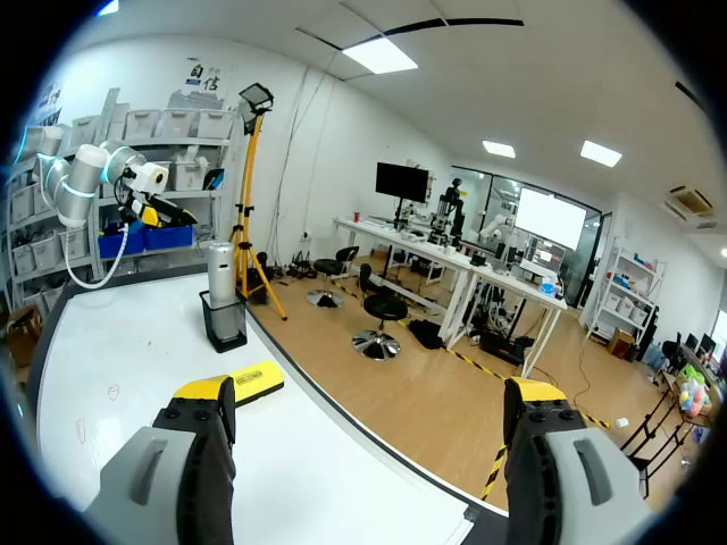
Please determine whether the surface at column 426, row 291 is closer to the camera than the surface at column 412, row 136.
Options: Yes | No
Yes
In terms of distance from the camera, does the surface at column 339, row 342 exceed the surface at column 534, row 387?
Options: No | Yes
Yes
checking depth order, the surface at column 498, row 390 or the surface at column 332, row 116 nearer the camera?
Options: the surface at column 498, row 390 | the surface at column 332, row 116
the surface at column 498, row 390
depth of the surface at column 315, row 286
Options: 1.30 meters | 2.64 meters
2.64 meters
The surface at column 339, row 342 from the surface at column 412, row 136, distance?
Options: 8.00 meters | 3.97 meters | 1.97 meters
3.97 meters
